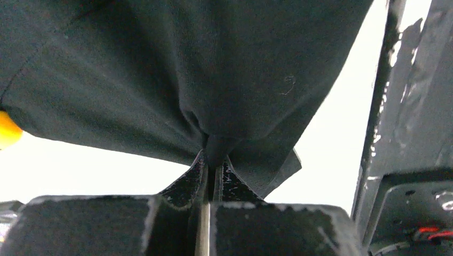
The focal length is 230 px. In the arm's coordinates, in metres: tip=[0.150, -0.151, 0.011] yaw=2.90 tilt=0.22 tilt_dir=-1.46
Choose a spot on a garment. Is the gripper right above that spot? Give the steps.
Garment: pixel (157, 79)
Where the gripper would land: (217, 149)
Offset right in the picture ≈ -0.031 m
Offset up in the picture ≈ 0.051 m
Picture right, in the arm's axes = (cos(yaw), sin(yaw)) = (cos(2.90), sin(2.90)) = (-0.971, 0.239)
Picture up, in the arm's axes = (-sin(yaw), cos(yaw)) = (-0.239, -0.971)
Move = offset right · picture right + offset up · picture up = -0.031 · (-0.971, 0.239) + 0.051 · (-0.239, -0.971) = (0.018, -0.057) m
Target = tip + move = (0.150, -0.151) + (0.018, -0.057) = (0.168, -0.208) m
Length of the move = √(0.018² + (-0.057)²) = 0.060 m
Lined up (within 0.02 m)? 0.060 ≥ 0.02, so no
